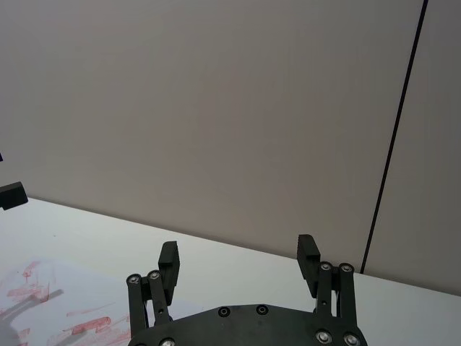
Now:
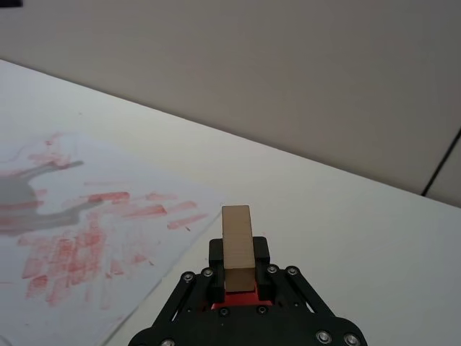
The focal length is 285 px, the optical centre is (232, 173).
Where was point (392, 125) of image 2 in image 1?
[325, 219]
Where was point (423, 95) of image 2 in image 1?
[341, 195]
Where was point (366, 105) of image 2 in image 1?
[302, 205]
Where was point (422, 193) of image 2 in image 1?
[360, 271]
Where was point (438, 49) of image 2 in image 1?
[343, 164]
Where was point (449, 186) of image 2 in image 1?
[379, 261]
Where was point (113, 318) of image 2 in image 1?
out of view
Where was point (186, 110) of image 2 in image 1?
[154, 219]
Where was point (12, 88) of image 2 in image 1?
out of view
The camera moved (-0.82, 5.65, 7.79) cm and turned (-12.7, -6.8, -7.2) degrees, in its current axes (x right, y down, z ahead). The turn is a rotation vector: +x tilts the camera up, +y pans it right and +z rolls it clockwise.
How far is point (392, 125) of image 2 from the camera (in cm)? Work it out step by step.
Same point in image 1: (325, 219)
Lens distortion: small
Without the rotation = (325, 219) rotated by (12.7, 6.8, 7.2) degrees = (359, 170)
Disparity in y = 170 - 125 = 45 px
Pixels from centre = 170 - 173 = -3 px
Depth = (focal length * move down - pixels from centre * move ahead) / disparity = (285 * 5.65 - (-3) * 7.79) / 45 = (1610.25 - (-23.37)) / 45 = 1633.62 / 45 = 36.3 cm
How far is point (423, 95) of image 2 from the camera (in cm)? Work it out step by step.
Same point in image 1: (341, 195)
Lens distortion: small
Without the rotation = (341, 195) rotated by (12.7, 6.8, 7.2) degrees = (382, 148)
Disparity in y = 148 - 95 = 53 px
Pixels from centre = 148 - 173 = -25 px
Depth = (focal length * move down - pixels from centre * move ahead) / disparity = (285 * 5.65 - (-25) * 7.79) / 53 = (1610.25 - (-194.75)) / 53 = 1805 / 53 = 34.1 cm
